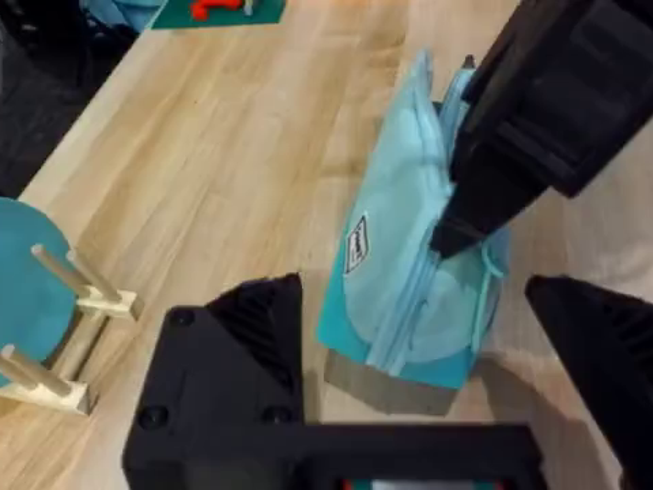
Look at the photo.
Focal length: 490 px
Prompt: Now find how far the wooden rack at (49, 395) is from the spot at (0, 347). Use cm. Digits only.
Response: 4.1

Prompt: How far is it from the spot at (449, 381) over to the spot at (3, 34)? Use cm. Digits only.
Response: 292.1

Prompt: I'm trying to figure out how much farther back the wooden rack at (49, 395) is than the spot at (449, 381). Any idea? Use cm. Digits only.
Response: 7.0

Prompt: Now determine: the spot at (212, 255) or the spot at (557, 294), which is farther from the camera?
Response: spot at (212, 255)

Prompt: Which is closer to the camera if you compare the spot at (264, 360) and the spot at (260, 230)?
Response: spot at (264, 360)

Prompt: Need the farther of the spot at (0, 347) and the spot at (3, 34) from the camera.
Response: spot at (3, 34)

